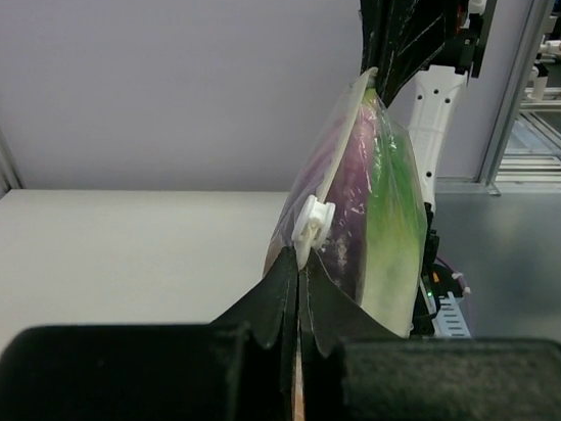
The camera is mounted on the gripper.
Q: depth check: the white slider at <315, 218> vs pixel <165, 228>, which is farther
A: pixel <165, 228>
